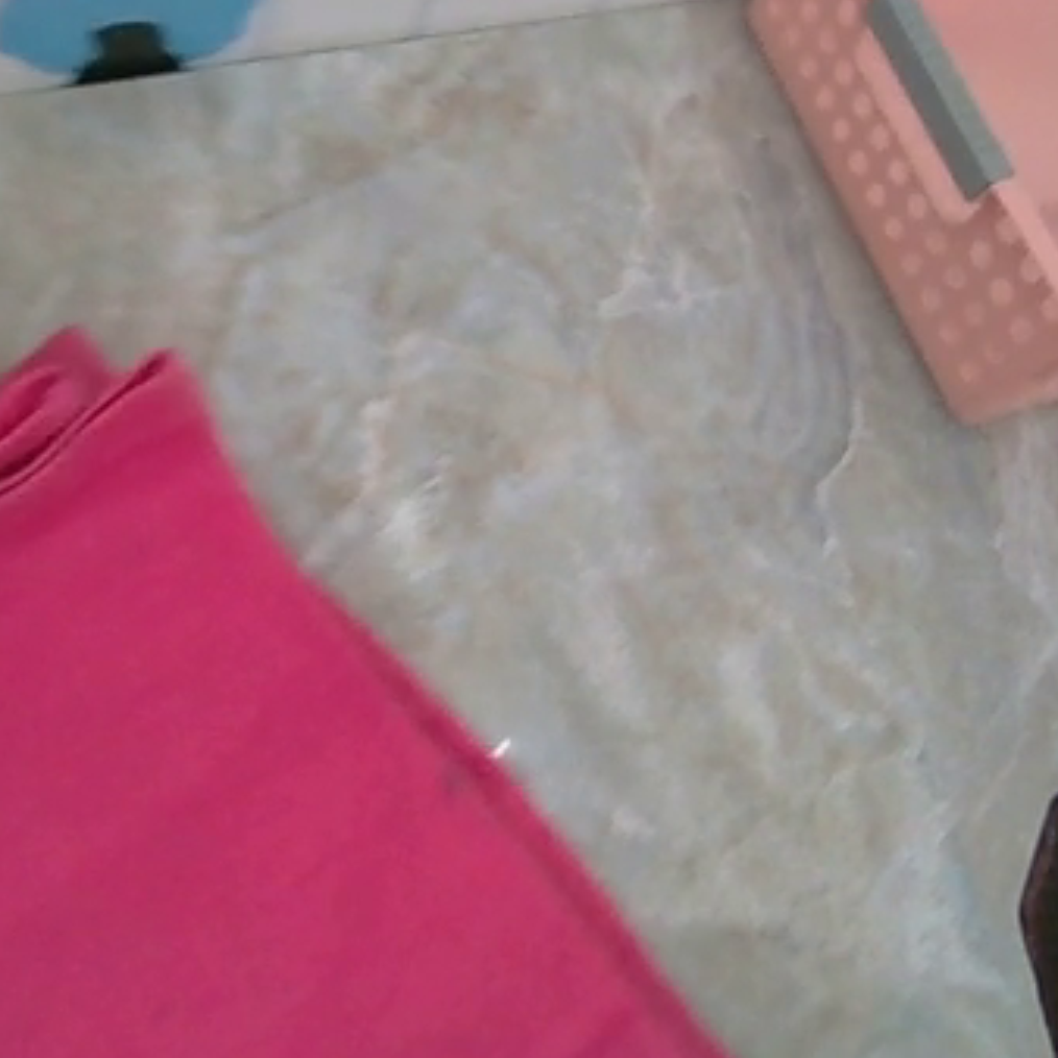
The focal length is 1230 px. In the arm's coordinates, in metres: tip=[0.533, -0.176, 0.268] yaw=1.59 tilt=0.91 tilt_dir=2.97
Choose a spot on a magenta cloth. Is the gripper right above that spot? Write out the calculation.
Magenta cloth: at (217, 918)
Spot straight below the gripper: (216, 957)
Offset right in the image ≈ 0.000 m
Offset up in the image ≈ 0.010 m
Image right, in the arm's axes = (cos(yaw), sin(yaw)) = (cos(1.59), sin(1.59)) = (-0.019, 1.000)
Image up, in the arm's axes = (-sin(yaw), cos(yaw)) = (-1.000, -0.019)
Move = offset right × image right + offset up × image up = 0.000 × (-0.019, 1.000) + 0.010 × (-1.000, -0.019) = (-0.010, 0.000) m
New position = tip + move = (0.533, -0.176) + (-0.010, 0.000) = (0.523, -0.176) m
Length of the move = √((-0.010)² + 0.000²) = 0.010 m
Lined up (within 0.02 m)? 0.010 < 0.02, so yes
